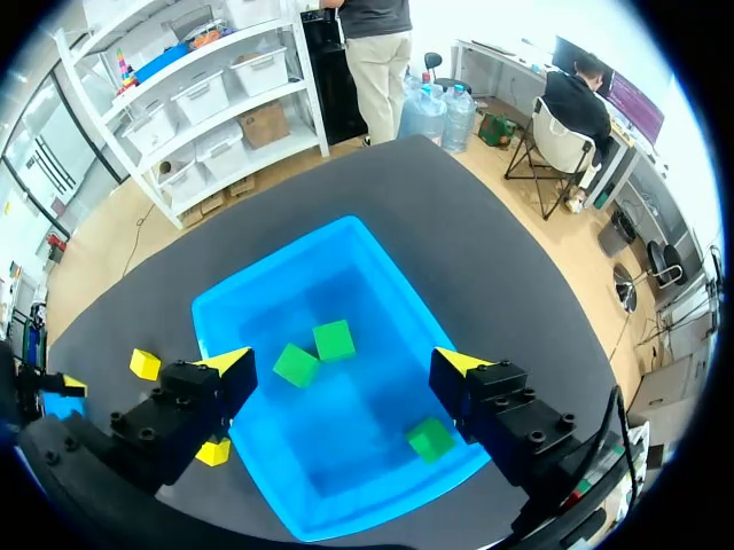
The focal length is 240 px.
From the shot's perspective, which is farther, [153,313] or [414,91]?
[414,91]

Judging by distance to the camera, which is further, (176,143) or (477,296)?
(176,143)

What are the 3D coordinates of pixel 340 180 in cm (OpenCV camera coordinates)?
(-1.8, -12.6, 33.5)

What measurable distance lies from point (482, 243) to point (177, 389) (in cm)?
30.6

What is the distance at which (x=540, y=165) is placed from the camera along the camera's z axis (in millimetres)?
1260

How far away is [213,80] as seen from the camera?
760 millimetres

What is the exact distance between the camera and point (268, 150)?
1.351 metres

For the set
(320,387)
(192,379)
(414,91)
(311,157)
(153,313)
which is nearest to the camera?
(192,379)

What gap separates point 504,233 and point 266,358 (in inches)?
12.41

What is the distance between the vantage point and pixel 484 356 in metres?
0.203

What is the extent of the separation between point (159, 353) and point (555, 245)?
163.0cm

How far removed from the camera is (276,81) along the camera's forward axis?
3.088 ft

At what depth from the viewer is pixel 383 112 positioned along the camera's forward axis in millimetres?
1030

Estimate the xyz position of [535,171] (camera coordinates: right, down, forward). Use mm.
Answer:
(1184, -627, 1154)

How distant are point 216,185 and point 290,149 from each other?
50.8cm

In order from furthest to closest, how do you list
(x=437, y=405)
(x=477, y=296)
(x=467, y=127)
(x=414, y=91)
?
1. (x=467, y=127)
2. (x=414, y=91)
3. (x=477, y=296)
4. (x=437, y=405)

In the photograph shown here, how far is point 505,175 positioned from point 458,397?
161.9cm

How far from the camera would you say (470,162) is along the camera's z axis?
1.346 meters

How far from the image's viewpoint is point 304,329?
23.3cm

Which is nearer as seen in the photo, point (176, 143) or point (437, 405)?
point (437, 405)

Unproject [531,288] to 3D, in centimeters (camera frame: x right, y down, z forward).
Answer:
(21.0, 2.4, 22.8)

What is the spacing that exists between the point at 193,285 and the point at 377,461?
0.995 ft

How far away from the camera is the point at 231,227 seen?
0.318 m
